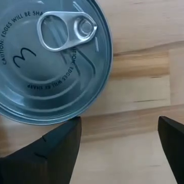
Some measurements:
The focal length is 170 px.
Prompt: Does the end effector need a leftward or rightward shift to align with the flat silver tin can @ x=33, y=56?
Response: left

